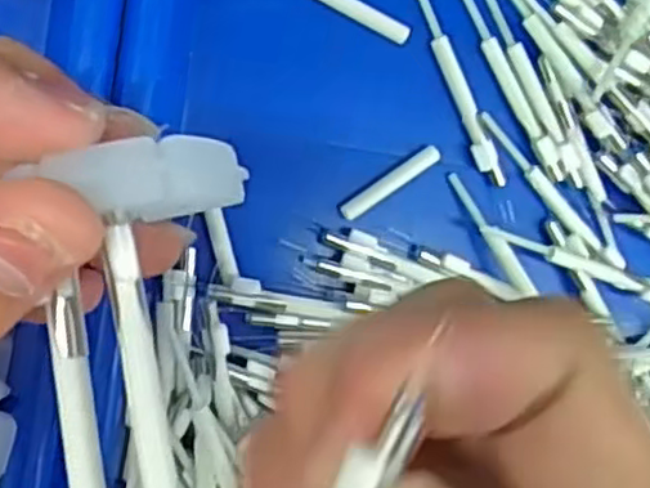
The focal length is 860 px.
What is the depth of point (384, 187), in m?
0.251
